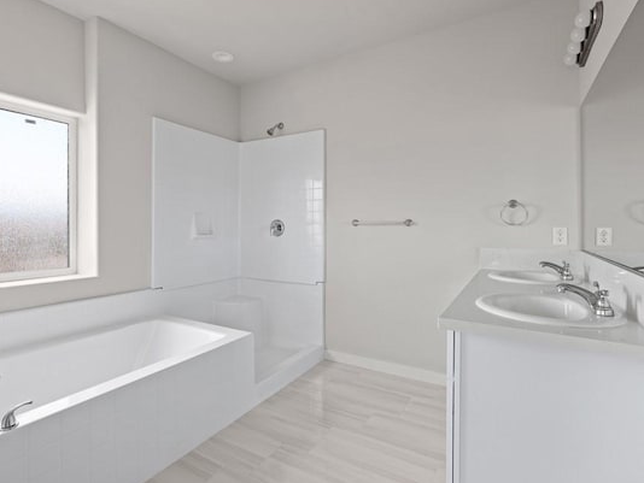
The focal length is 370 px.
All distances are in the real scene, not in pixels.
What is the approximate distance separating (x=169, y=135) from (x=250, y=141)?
33.5 inches

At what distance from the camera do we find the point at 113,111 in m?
2.35

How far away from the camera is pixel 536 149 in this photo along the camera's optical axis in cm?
231

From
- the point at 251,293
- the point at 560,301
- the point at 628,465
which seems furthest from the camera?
the point at 251,293

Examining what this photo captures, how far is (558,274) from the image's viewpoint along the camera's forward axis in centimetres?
212

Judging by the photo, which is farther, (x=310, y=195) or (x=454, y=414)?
(x=310, y=195)

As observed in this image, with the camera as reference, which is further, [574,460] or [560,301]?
[560,301]

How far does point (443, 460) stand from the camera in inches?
71.6

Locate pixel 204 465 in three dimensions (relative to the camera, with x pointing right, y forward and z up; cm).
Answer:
(-55, 172, -104)

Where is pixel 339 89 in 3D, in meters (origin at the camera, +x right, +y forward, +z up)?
(0.13, 2.93, 1.23)

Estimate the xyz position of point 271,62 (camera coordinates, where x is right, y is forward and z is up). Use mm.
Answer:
(-420, 2964, 1490)

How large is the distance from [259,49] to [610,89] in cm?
222

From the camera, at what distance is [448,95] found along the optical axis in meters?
2.57

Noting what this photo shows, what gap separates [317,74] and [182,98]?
3.70ft

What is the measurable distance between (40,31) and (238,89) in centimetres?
167

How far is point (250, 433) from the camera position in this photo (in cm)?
199

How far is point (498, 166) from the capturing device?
7.93ft

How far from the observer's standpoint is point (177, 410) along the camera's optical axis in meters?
1.77

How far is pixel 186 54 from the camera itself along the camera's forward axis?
110 inches

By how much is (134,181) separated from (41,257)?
743 mm

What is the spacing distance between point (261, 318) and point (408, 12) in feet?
8.37

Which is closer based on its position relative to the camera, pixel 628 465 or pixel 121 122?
pixel 628 465

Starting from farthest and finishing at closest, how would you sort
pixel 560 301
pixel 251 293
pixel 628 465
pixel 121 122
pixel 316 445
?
pixel 251 293, pixel 121 122, pixel 316 445, pixel 560 301, pixel 628 465
